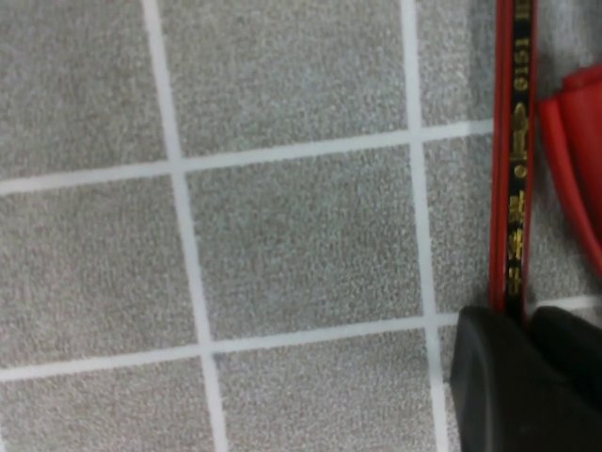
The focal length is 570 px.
> What's the camera depth reading for pixel (40, 21), in centimetres? Format: JSON
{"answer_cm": 11}
> Any idea how far pixel (414, 395) is from pixel (40, 21), in centimetres? Format: JSON
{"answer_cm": 11}
> Please estimate how far pixel (198, 264) lies from pixel (77, 107). [centimetres] Format: JSON
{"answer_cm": 4}
> How far is pixel (98, 135) from pixel (62, 305), in centimetres? Format: JSON
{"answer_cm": 4}
> What's the distance to pixel (414, 395) from the camera position, in centimetres? Format: JSON
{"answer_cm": 12}
> Range to pixel (456, 375), in centimetres? Format: JSON
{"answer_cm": 12}
> Along the viewing direction, how far away is pixel (62, 305), in centimetres? Format: JSON
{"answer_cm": 12}
